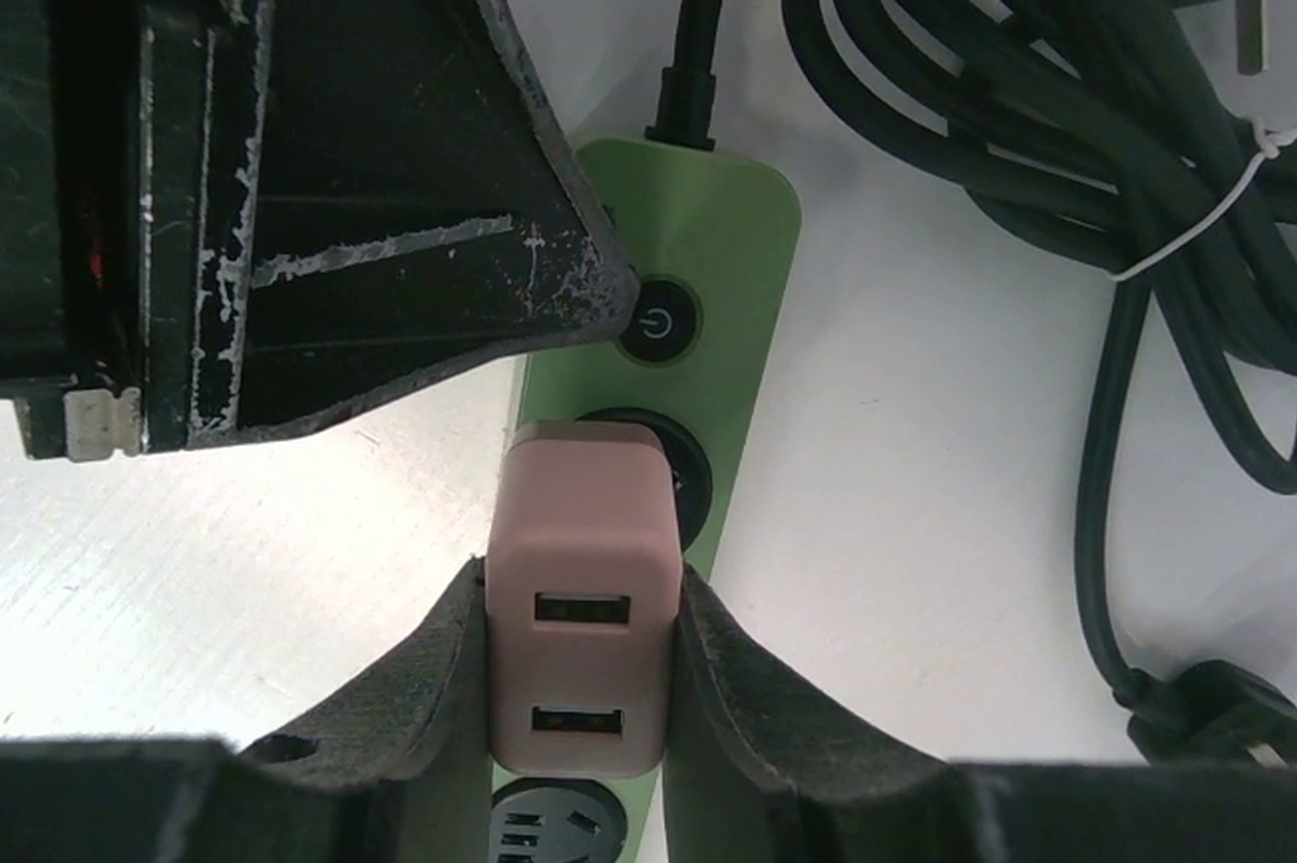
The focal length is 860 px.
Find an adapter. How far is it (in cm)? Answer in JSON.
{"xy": [581, 555], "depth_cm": 11.4}
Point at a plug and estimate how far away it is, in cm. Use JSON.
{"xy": [1220, 716], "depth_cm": 22.2}
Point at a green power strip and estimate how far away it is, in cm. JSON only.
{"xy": [705, 207], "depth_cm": 14.9}
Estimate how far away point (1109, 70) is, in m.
0.14
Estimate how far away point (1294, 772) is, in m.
0.03
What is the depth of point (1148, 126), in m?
0.15
